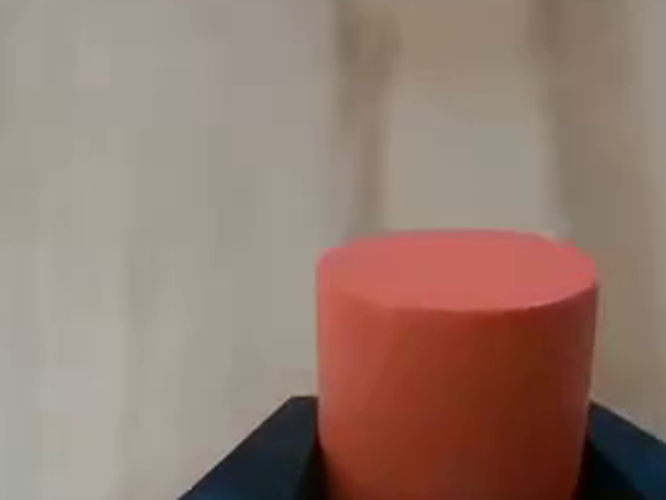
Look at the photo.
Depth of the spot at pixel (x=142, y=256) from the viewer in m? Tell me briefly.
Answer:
0.175 meters, roughly.
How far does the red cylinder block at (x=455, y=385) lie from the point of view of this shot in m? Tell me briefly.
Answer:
Around 0.073 meters.
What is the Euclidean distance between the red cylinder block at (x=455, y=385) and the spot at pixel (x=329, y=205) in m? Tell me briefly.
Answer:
Approximately 0.109 meters.
